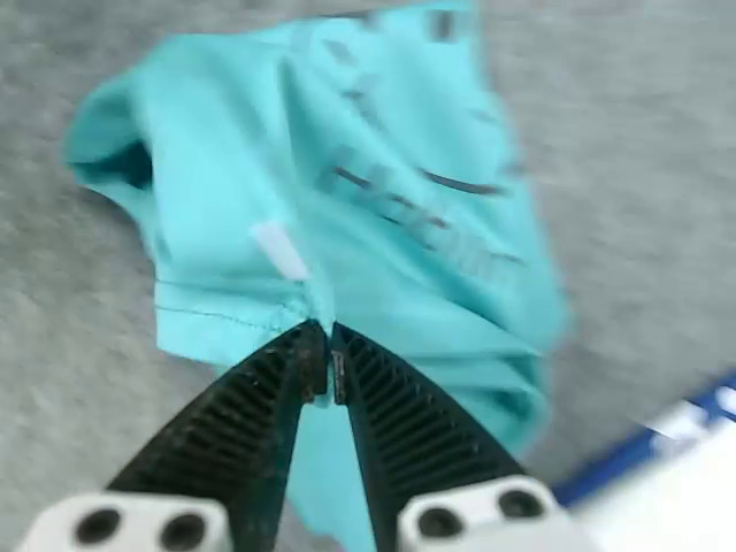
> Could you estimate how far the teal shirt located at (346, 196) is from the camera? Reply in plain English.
6.9 in, roughly.
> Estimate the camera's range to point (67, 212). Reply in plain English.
Approximately 7.1 in.
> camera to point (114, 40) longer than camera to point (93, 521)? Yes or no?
Yes.
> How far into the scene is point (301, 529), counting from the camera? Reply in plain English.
8.8 in or so.
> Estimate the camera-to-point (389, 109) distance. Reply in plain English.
Approximately 7.0 in.
